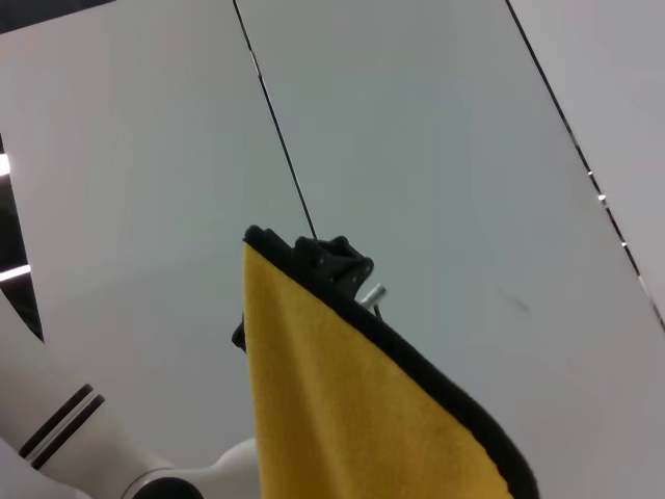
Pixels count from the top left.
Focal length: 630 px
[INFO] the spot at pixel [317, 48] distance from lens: 37.3 inches
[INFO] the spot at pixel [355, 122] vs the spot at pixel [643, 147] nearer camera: the spot at pixel [643, 147]
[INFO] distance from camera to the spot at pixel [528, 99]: 35.6 inches
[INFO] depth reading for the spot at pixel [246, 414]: 31.7 inches
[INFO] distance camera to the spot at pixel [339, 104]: 36.2 inches
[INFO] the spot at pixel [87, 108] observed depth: 37.0 inches
